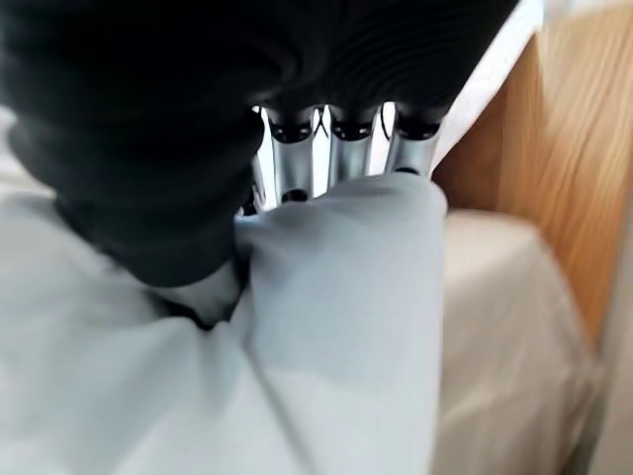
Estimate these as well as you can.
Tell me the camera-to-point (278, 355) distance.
7.4 centimeters
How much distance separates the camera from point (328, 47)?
6.1 centimeters
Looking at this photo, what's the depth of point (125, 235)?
6.5 centimeters
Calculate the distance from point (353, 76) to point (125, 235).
6.2 centimeters
